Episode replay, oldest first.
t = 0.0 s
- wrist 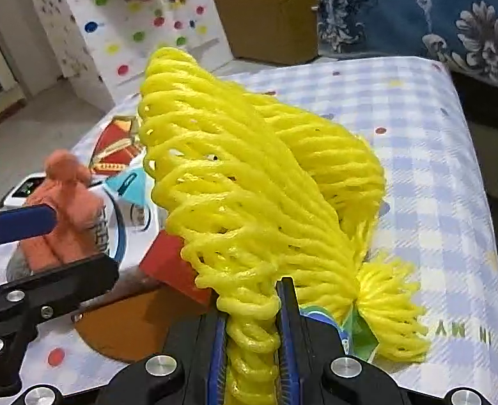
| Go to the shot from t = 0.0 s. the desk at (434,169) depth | 27.3 cm |
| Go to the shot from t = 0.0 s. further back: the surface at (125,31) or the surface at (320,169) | the surface at (125,31) |
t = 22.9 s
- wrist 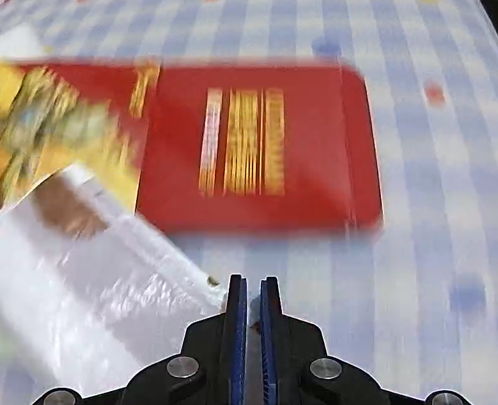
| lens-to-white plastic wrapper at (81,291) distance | 11.8 cm |
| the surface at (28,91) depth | 15.7 cm |
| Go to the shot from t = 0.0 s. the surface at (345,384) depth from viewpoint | 7.2 cm |
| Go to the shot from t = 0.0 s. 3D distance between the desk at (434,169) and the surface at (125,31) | 149.1 cm |
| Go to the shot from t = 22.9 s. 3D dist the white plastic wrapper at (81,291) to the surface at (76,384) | 3.1 cm |
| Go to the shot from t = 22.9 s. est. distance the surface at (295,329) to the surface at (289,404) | 2.5 cm |
